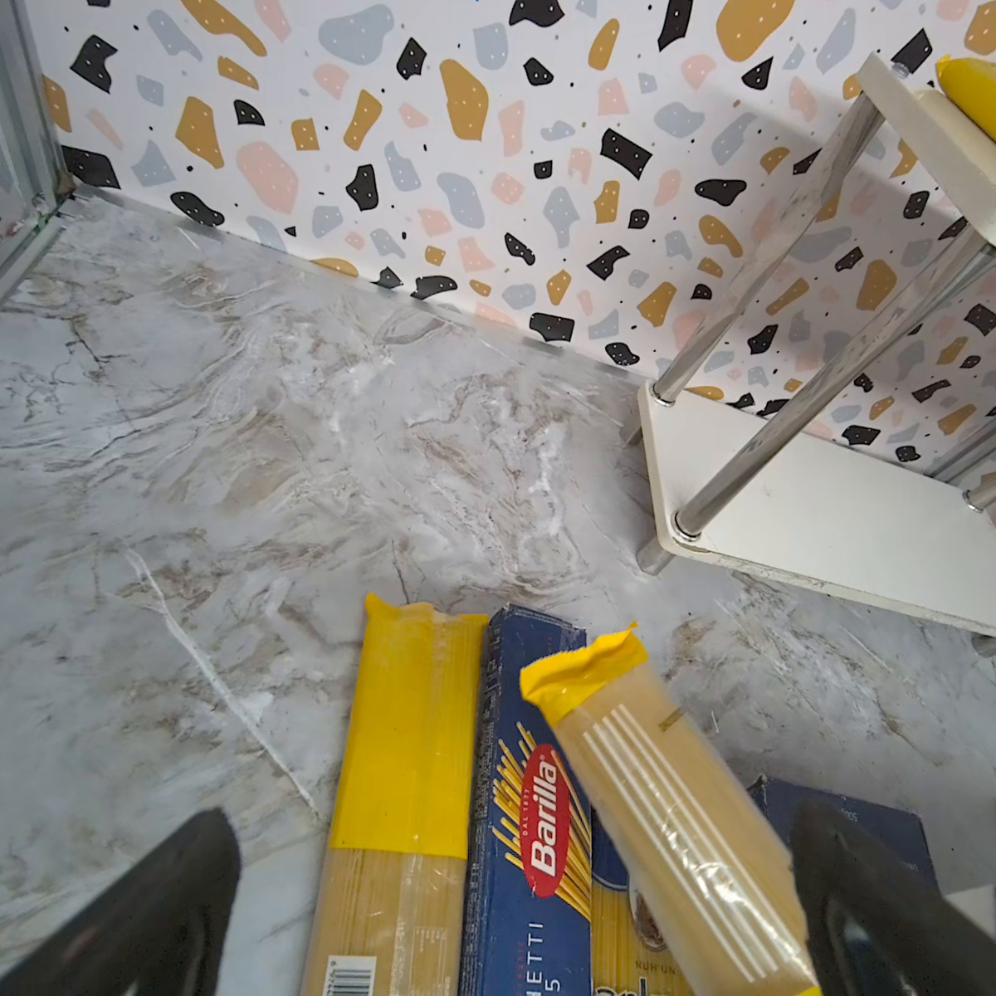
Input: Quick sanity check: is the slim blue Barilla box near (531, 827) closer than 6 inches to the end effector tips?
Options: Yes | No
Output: No
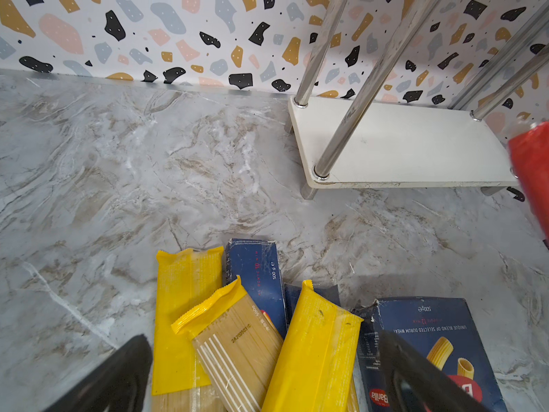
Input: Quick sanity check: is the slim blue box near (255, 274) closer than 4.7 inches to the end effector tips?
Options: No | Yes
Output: No
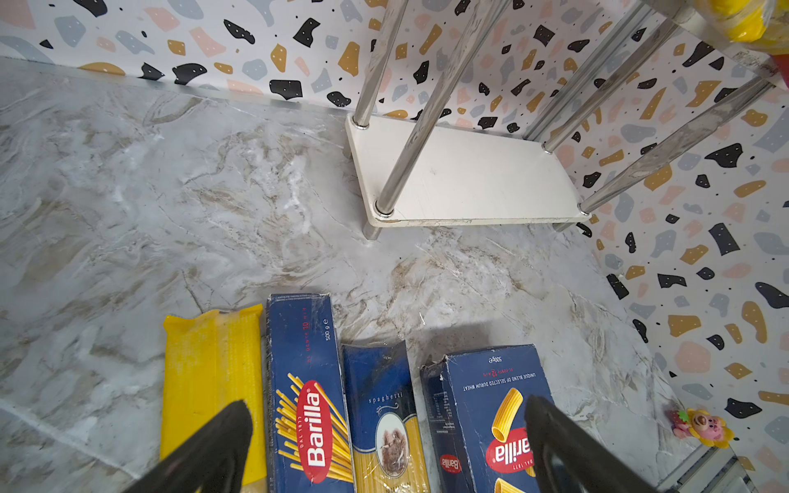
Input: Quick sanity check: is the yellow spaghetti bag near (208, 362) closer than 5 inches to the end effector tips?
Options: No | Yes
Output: No
